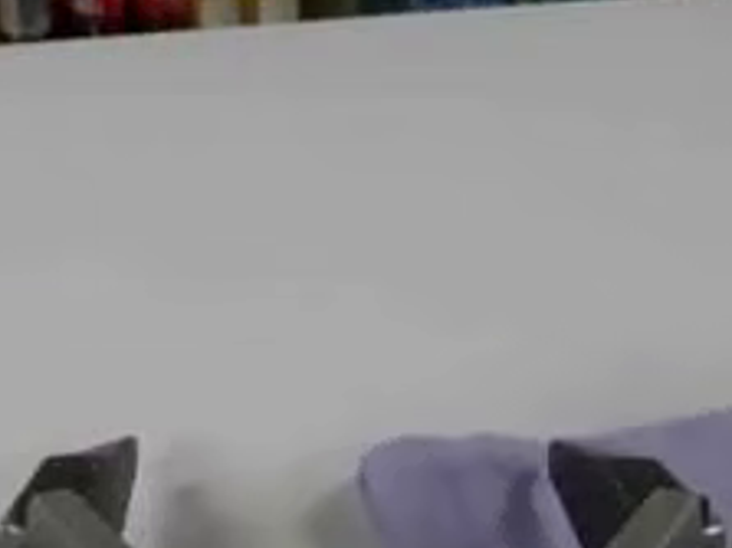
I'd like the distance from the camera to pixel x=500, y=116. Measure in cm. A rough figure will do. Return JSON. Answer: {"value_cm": 40}
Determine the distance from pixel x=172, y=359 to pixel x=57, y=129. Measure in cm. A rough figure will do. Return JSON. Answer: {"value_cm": 13}
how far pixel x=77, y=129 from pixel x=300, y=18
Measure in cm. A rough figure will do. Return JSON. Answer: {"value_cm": 101}
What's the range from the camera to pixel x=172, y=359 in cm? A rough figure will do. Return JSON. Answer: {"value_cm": 28}
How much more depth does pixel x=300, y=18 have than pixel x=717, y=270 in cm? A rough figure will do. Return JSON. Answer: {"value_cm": 101}
